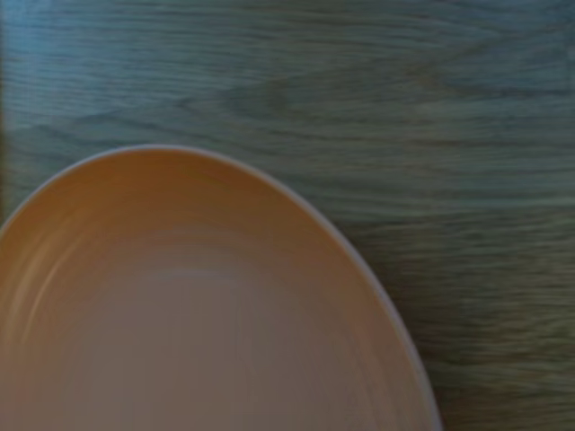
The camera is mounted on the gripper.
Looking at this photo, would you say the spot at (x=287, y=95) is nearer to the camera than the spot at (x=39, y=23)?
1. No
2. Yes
2
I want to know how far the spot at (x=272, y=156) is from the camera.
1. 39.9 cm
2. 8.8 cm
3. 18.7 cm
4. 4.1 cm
3
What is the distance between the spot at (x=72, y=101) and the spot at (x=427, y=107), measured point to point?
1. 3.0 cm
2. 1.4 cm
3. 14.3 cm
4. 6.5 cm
3
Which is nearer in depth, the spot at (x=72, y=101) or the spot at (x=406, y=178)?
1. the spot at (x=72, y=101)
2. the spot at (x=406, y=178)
2
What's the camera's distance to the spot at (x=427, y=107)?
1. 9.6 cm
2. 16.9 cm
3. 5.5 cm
2
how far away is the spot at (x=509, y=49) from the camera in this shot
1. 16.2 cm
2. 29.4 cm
1
